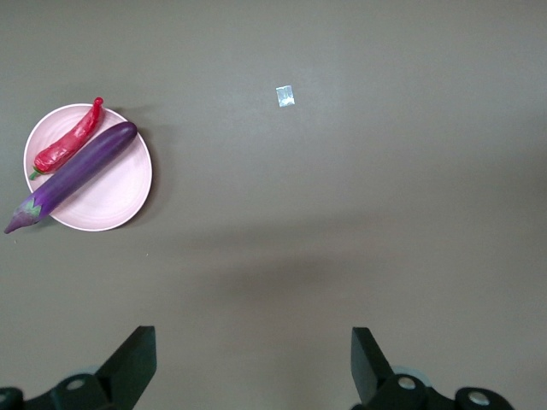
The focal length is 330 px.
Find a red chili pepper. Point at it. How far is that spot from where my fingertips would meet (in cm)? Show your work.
Where the fingertips would meet: pixel (255, 333), depth: about 16.4 cm
Red chili pepper: pixel (52, 158), depth: about 50.5 cm
Ahead = object depth - fingertip depth = 50.5 - 16.4 = 34.1 cm
Right of the fingertips: about -33.4 cm
Down from the fingertips: about -14.0 cm
Total distance = sqrt(ahead^2 + right^2 + down^2) = sqrt(34.1^2 + (-33.4)^2 + (-14.0)^2) = 49.7 cm
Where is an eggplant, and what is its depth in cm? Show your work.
Position in the image: (107, 145)
Edge pixels: (4, 232), (133, 124)
Size in the image = sqrt((133 - 4)^2 + (232 - 124)^2) = 168 px
True size: about 26.7 cm
Depth = focal length * true size / size in the image = 330 * 26.7 / 168 = 52.4 cm
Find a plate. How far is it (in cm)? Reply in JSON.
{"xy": [114, 196], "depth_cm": 54.2}
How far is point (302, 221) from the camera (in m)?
0.55
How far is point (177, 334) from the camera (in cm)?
58.7
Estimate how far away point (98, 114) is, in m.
0.50
